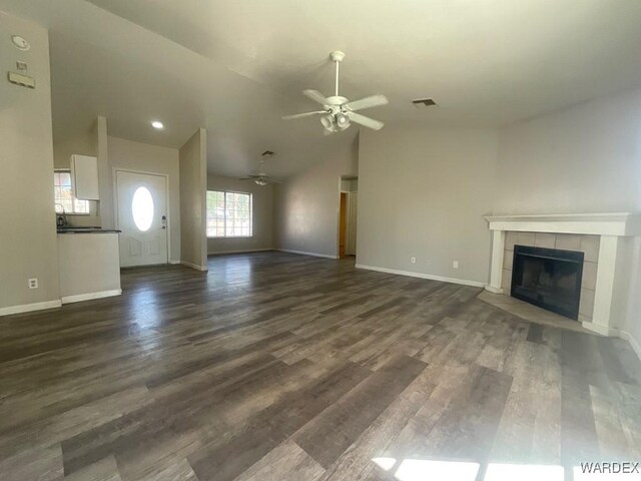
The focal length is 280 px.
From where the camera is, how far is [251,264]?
701cm

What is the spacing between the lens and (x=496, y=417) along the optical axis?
5.38 ft

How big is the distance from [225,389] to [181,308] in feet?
6.44

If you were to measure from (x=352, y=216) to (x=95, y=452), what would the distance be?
324 inches

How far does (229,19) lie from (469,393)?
12.3ft

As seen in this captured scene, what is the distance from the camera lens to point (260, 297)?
13.1 feet

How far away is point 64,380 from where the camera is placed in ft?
6.22

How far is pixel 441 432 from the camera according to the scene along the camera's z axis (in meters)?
1.51

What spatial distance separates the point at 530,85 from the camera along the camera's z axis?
128 inches

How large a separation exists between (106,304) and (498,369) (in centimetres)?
439

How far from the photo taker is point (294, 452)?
135 cm

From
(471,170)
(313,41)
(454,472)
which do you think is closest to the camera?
(454,472)

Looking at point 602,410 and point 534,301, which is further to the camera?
point 534,301

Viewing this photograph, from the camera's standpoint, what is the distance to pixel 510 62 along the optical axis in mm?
2838

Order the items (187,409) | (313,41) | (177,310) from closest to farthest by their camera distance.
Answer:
1. (187,409)
2. (313,41)
3. (177,310)

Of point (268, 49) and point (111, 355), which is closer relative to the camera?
point (111, 355)

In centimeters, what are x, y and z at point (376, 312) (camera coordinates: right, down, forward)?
(70, 90, 347)

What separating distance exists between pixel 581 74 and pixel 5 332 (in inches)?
249

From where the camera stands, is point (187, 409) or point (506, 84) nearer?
point (187, 409)

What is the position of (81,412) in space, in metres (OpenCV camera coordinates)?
(-1.37, 0.99, 1.59)

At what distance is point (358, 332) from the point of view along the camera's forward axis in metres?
2.83

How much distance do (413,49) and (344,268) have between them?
463cm

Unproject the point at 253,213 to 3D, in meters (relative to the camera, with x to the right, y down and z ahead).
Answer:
(-2.31, -0.92, 9.61)
